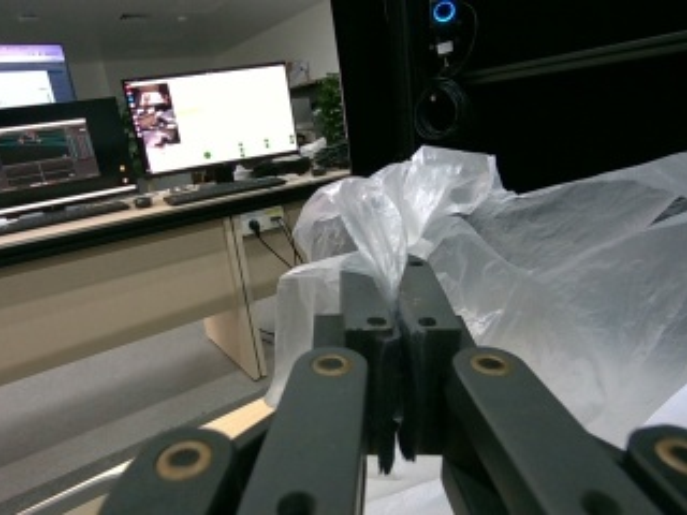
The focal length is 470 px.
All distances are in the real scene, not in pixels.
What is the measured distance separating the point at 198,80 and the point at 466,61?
40.56 inches

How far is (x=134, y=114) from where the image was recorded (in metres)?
1.721

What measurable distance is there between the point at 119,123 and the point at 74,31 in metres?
4.025

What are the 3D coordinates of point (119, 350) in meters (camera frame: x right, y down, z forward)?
(-1.121, 0.467, 2.319)

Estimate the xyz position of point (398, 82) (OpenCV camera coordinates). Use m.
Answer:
(0.165, -0.525, 1.396)

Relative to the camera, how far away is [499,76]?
1193 millimetres

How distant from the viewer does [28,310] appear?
1.381 m

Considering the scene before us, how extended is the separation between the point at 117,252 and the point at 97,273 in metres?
0.088

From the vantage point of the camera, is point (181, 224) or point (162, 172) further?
point (162, 172)

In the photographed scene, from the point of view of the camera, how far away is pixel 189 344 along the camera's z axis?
7.676 ft

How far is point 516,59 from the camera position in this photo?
45.49 inches

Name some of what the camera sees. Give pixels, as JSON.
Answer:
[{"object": "film", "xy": [574, 267]}]

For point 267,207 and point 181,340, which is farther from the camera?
point 181,340

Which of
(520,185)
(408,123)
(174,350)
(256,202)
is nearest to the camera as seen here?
(520,185)

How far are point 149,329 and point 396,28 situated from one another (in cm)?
124.8

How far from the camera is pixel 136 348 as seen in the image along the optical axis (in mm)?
2338

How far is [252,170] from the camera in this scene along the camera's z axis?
2.079 metres

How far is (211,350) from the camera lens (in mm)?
2255
